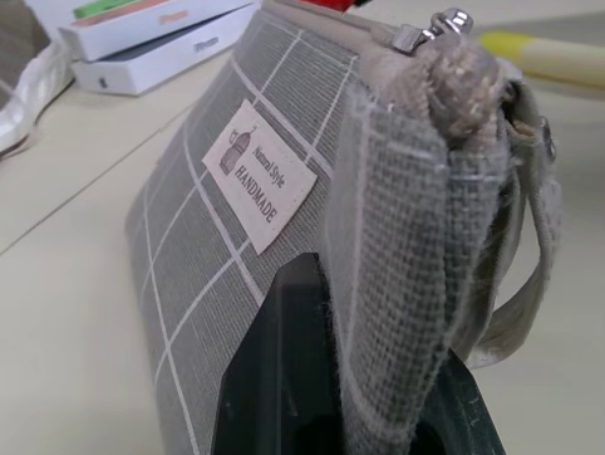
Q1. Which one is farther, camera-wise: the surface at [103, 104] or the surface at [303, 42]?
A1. It's the surface at [103, 104].

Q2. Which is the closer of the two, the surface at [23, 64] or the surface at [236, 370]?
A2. The surface at [236, 370] is closest.

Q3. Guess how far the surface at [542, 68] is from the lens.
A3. About 298 mm from the camera.

